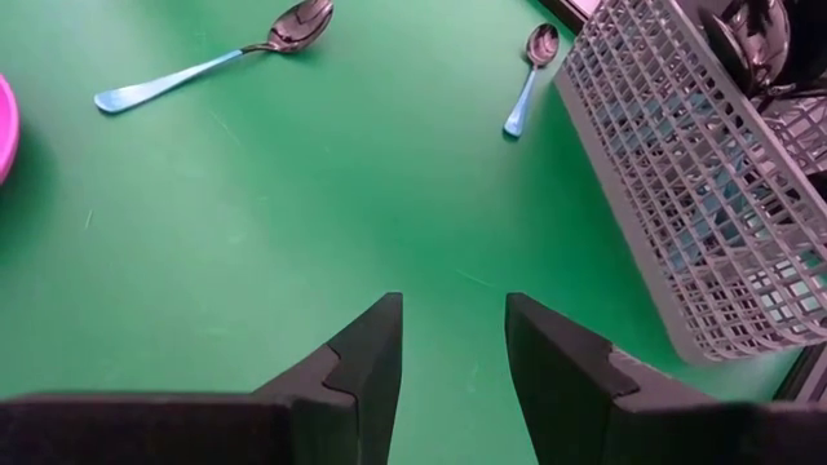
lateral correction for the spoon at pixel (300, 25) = left
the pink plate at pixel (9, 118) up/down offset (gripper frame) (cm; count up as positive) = 3
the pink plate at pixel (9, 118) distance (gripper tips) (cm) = 30
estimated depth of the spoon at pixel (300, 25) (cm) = 36
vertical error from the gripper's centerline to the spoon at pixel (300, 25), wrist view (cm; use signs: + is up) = 10
